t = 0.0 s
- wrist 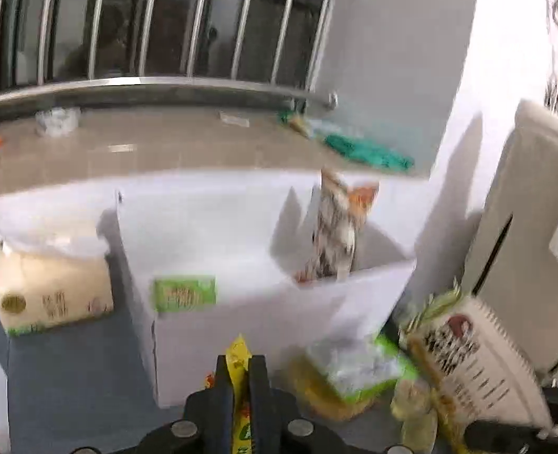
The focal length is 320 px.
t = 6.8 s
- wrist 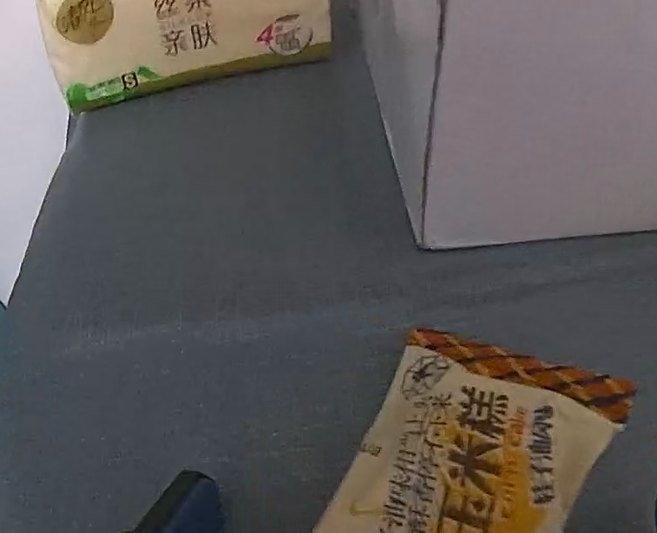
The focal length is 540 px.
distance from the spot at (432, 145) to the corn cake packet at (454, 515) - 88 millimetres
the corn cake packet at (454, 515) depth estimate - 95 millimetres
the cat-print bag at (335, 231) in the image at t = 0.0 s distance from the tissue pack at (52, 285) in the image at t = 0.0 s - 323 millimetres
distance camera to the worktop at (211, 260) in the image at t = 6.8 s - 166 millimetres
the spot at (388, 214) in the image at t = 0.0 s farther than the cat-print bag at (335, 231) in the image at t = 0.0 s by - 355 millimetres
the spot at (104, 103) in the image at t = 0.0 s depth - 757 millimetres
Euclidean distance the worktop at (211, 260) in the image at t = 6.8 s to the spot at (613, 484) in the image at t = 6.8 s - 131 millimetres
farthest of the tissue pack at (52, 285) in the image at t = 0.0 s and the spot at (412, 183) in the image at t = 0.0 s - The spot at (412, 183) in the image at t = 0.0 s
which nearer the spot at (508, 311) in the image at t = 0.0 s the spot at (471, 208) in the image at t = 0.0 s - The spot at (508, 311) in the image at t = 0.0 s
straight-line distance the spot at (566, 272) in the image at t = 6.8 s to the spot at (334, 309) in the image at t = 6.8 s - 71 millimetres
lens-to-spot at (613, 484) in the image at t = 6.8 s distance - 107 millimetres
